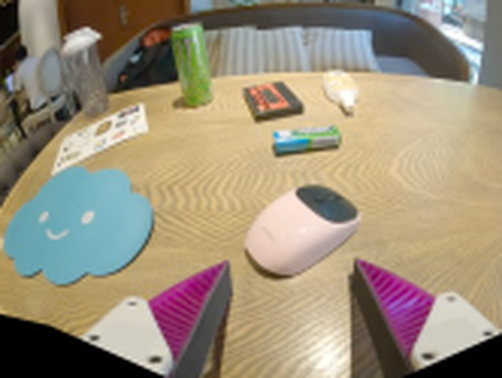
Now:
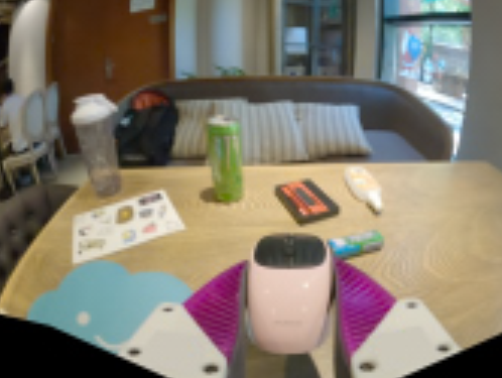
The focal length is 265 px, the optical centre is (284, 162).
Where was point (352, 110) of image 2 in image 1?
[363, 34]
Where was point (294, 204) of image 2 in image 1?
[255, 101]
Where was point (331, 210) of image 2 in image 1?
[293, 107]
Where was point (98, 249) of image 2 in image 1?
[73, 159]
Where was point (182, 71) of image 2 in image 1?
[198, 8]
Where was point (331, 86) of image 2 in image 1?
[341, 11]
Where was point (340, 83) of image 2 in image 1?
[351, 8]
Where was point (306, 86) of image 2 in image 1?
[316, 11]
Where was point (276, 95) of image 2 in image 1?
[285, 21]
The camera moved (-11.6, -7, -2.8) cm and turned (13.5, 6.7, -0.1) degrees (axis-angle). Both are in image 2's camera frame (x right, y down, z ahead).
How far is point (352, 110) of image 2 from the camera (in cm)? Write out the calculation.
Same point in image 1: (363, 34)
Lens distortion: too large to triangulate
Depth by eye ~ 144.3 cm
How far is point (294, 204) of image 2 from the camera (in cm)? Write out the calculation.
Same point in image 1: (255, 101)
Lens distortion: small
Corrected for the turn = (255, 101) rotated by (-13.5, -6.7, 0.1) degrees = (224, 164)
Parallax in x = 224 - 294 = -70 px
Pixels from centre = 224 - 284 = -60 px
Depth = (focal length * move right - pixels from centre * move ahead) / parallax = (265 * (-11.6) - (-60) * (-2.8)) / (-70) = (-3074 - 168) / (-70) = -3242 / (-70) = 46.3 cm
